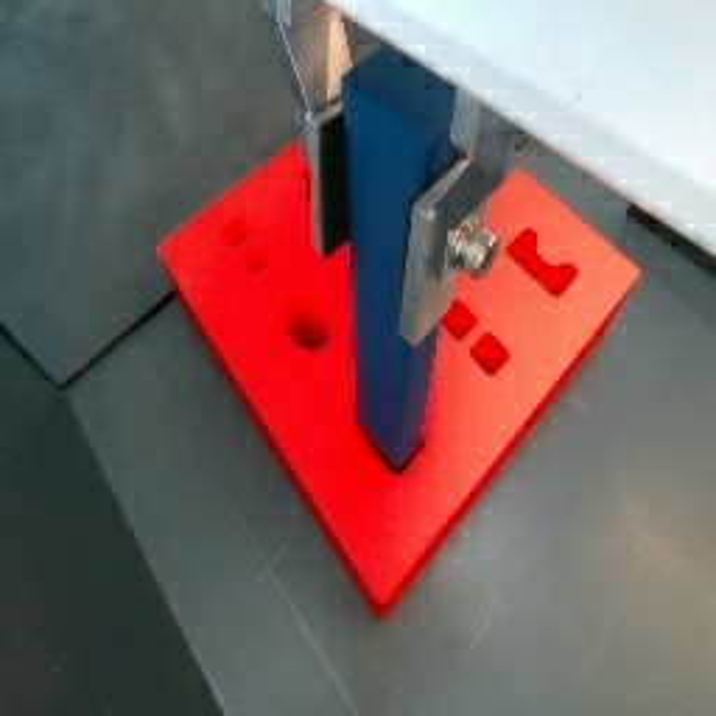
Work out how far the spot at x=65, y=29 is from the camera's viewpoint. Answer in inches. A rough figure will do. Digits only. 12
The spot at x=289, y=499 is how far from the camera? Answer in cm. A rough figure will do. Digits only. 28
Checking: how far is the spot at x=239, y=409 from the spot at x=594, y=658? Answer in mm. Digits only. 242
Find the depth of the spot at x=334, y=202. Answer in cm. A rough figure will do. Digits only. 15
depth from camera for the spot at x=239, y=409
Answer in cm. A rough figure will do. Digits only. 31
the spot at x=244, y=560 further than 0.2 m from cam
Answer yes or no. Yes
